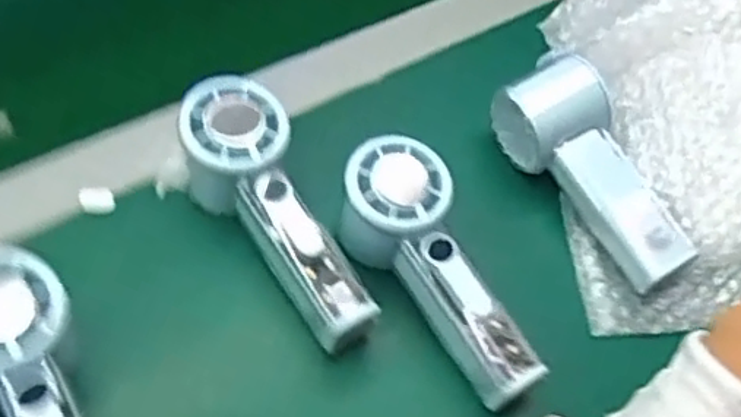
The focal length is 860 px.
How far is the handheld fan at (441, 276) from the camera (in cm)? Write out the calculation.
Opposite edges: (363, 143), (498, 412)
True span ≈ 16.7 cm
Apparent span = √((498 − 363)² + (412 − 143)²) = 301 px
Distance = focal length × true span / apparent span = 860 × 16.7 / 301 = 47.7 cm
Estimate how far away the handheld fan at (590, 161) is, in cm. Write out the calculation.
Opposite edges: (530, 74), (654, 290)
True span ≈ 15.5 cm
Apparent span = √((654 − 530)² + (290 − 74)²) = 249 px
Distance = focal length × true span / apparent span = 860 × 15.5 / 249 = 53.5 cm
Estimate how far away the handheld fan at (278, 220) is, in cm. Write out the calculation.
Opposite edges: (203, 80), (334, 354)
True span ≈ 16.9 cm
Apparent span = √((334 − 203)² + (354 − 80)²) = 304 px
Distance = focal length × true span / apparent span = 860 × 16.9 / 304 = 47.8 cm
